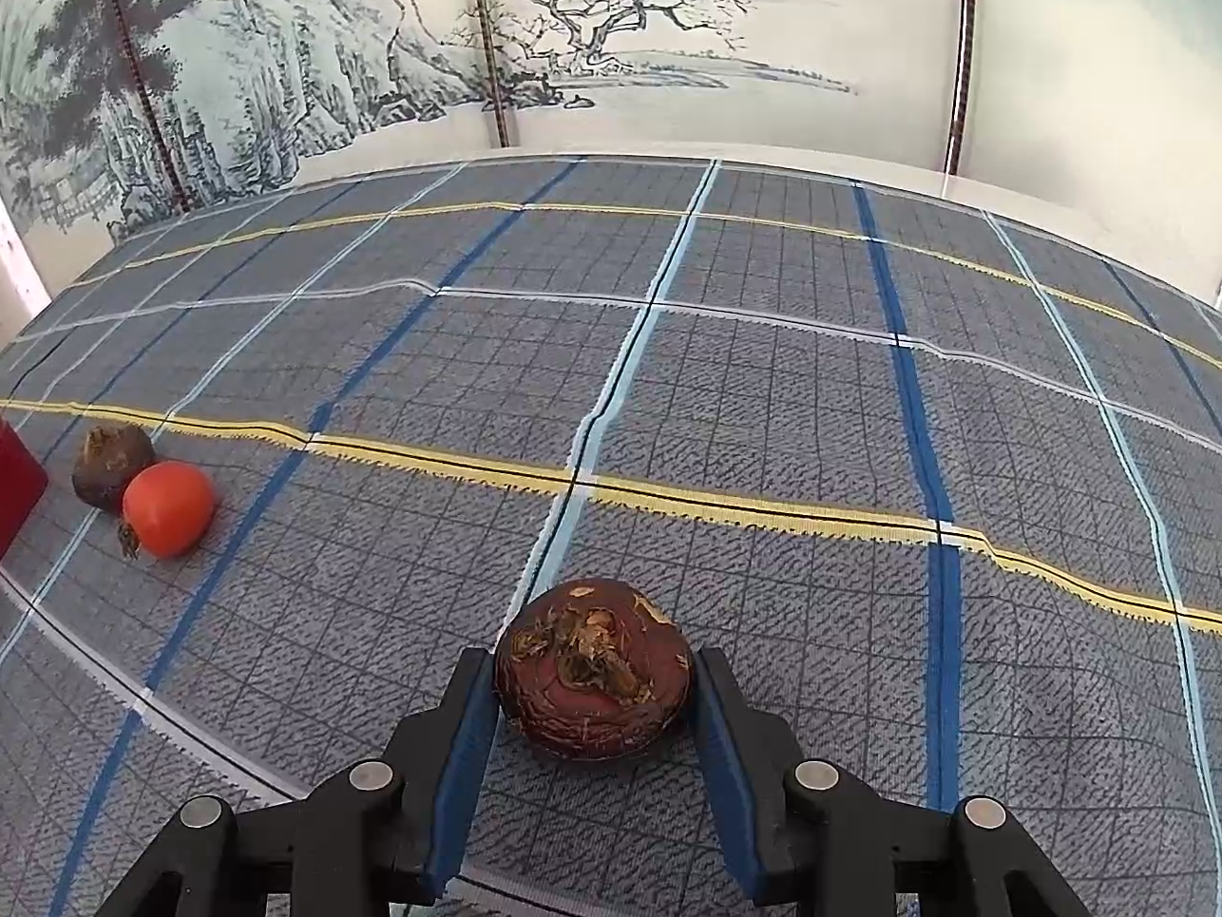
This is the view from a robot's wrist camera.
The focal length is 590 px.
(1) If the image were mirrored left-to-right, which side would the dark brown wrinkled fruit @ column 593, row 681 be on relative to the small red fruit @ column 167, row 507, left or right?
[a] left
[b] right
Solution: a
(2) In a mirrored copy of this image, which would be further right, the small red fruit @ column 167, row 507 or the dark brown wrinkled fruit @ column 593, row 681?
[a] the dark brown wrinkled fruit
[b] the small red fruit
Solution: b
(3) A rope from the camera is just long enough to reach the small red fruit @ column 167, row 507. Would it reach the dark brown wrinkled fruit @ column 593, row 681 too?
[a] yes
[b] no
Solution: a
